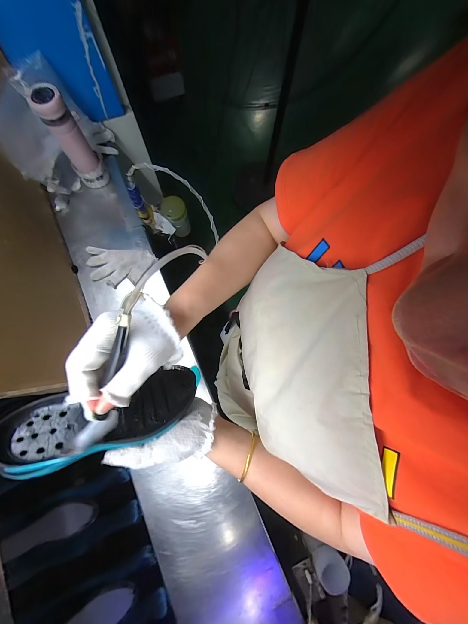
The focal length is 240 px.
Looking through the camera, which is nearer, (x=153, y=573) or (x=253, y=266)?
(x=253, y=266)

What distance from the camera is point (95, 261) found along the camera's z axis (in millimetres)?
672

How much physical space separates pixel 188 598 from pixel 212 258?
0.732 metres

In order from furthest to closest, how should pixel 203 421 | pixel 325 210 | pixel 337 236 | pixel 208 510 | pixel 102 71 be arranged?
1. pixel 102 71
2. pixel 208 510
3. pixel 203 421
4. pixel 325 210
5. pixel 337 236

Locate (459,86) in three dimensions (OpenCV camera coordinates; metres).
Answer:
(0.135, -0.134, 0.144)

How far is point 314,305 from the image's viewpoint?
214 millimetres

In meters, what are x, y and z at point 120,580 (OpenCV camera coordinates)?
(-0.263, 0.622, 0.558)

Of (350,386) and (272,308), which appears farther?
(272,308)

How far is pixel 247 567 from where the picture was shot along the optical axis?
1.787 ft

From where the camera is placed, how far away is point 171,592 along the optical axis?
528 mm

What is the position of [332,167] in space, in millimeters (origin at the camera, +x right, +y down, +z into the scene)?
(90, -132, 219)

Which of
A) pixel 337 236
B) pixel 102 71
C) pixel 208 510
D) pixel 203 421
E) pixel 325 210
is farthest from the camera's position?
pixel 102 71

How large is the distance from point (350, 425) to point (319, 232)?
6.45 inches

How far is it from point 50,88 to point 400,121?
71.9cm

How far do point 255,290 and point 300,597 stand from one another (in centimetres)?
74.8

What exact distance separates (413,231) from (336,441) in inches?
6.56

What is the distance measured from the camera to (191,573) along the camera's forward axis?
0.530 m

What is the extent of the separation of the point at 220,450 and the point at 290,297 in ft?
0.687

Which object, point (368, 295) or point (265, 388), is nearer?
point (368, 295)

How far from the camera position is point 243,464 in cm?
29.9

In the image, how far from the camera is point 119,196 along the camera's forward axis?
0.760 metres

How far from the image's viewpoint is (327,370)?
7.78 inches

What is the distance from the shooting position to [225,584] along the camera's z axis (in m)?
0.531
